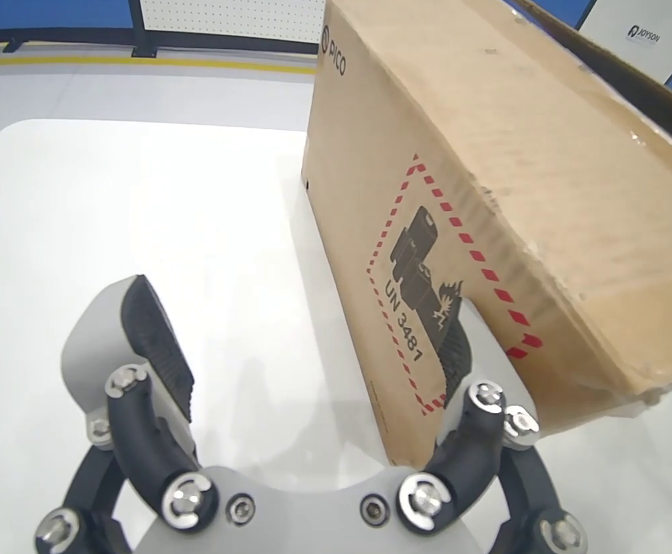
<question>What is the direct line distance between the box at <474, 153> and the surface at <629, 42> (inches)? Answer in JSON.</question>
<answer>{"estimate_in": 148.4}</answer>
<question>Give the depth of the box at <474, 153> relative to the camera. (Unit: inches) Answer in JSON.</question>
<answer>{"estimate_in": 5.0}</answer>
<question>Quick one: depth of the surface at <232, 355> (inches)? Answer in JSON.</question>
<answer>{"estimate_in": 8.8}</answer>
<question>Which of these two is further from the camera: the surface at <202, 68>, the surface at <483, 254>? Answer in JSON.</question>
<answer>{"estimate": "surface at <202, 68>"}</answer>
